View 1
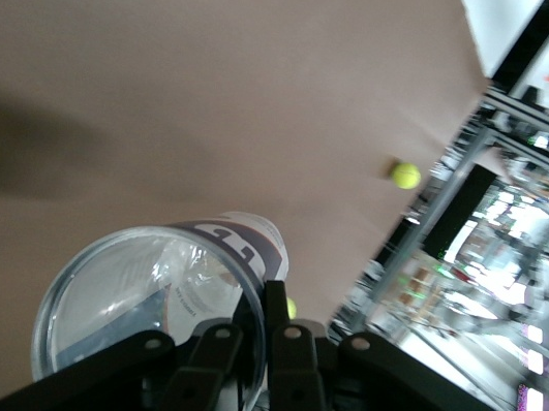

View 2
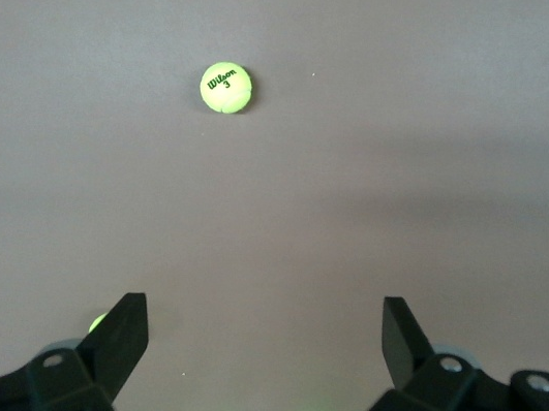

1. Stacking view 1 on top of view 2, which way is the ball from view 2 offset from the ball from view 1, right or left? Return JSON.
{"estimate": "left"}
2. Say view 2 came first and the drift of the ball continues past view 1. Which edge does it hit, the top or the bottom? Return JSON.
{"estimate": "the bottom"}
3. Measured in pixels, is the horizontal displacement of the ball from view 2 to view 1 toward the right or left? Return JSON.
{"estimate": "right"}
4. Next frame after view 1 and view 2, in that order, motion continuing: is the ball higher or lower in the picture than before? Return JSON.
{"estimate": "higher"}
